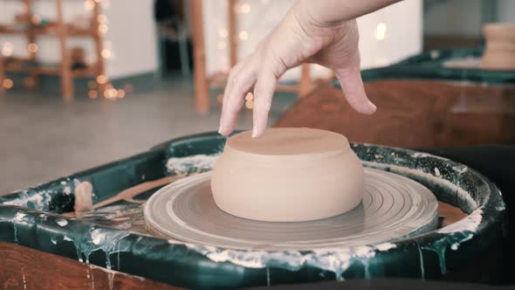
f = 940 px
<question>How long do you think the pottery tool near (346, 229) is in centimetres? No need to be exact.</question>
<answer>30cm</answer>
<question>What is the length of the clay bowl near (288, 176) at its widest or tallest, whichever is longer in centimetres? No need to be exact.</question>
<answer>16cm</answer>
<question>Range to the pottery tool near (346, 229) in centimetres? No need to be exact.</question>
<answer>96cm</answer>
<question>Pick the nearer of the clay bowl near (288, 176) and the wooden shelf near (44, 68).</question>
<answer>the clay bowl</answer>
